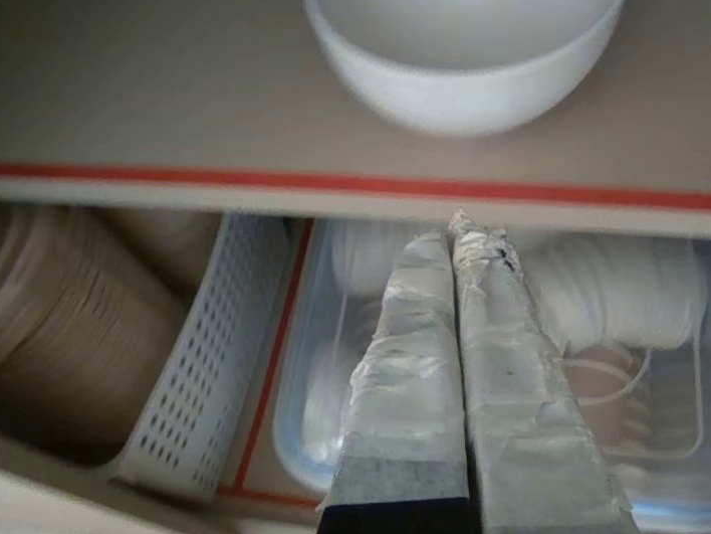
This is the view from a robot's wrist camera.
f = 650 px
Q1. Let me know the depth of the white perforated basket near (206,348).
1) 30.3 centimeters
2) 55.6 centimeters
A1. 2

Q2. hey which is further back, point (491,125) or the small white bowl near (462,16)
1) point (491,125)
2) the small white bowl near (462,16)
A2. 2

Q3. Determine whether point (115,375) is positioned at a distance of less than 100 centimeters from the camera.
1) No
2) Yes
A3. 2

